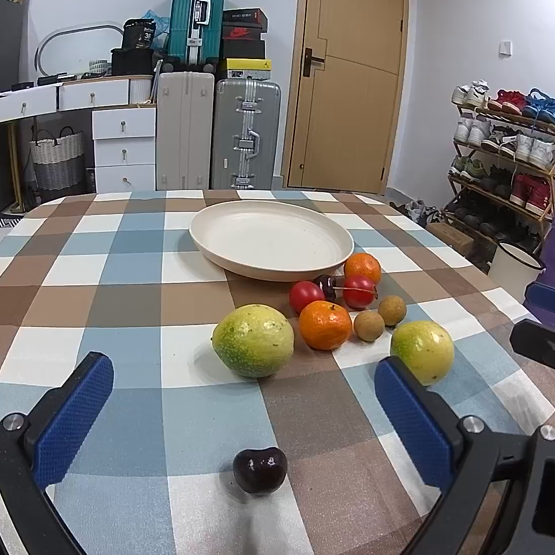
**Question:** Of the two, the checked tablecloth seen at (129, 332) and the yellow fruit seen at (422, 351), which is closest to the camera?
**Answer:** yellow fruit

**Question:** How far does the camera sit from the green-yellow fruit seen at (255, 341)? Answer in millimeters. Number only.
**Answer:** 213

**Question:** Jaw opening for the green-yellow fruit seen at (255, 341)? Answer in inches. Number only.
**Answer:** 2.2

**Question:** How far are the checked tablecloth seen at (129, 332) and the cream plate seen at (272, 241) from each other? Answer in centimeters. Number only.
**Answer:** 24.8

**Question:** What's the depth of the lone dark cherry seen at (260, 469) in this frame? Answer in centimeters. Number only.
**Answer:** 14.7

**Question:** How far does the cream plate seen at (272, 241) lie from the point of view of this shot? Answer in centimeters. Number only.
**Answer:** 44.7

